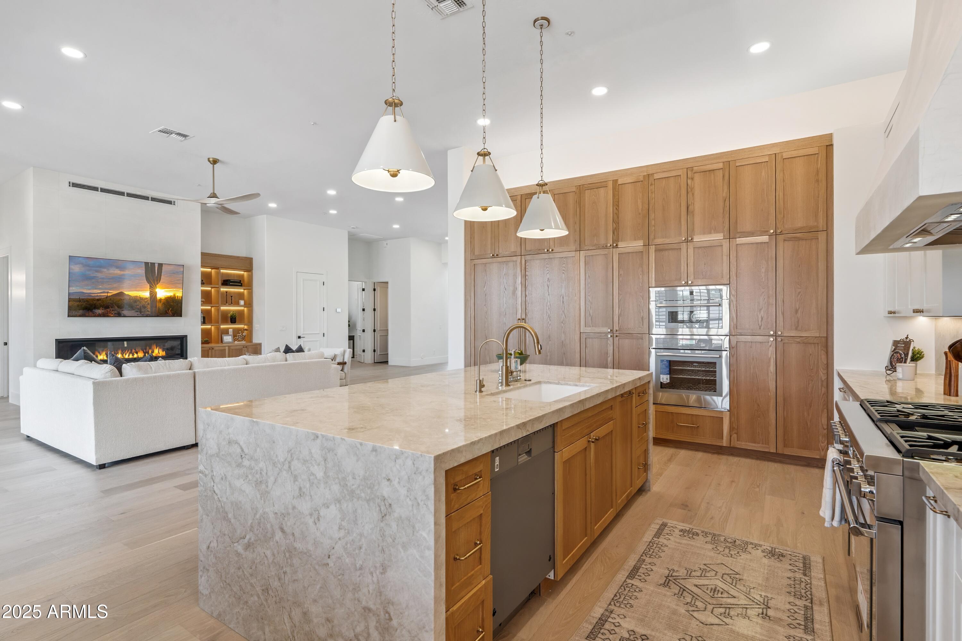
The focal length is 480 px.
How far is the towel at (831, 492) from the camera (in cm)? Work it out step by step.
Endpoints: (830, 447), (833, 526)
True size ≈ 41.2 cm
Size in pixels = √((833 - 830)² + (526 - 447)²) = 79 px
Distance from the camera = focal length × true size / size in pixels = 480 × 41.2 / 79 = 250.3 cm
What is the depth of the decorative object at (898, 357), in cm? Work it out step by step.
Endpoints: (907, 335), (887, 374)
True size ≈ 34.8 cm
Size in pixels = √((907 - 887)² + (374 - 335)²) = 44 px
Distance from the camera = focal length × true size / size in pixels = 480 × 34.8 / 44 = 379.6 cm
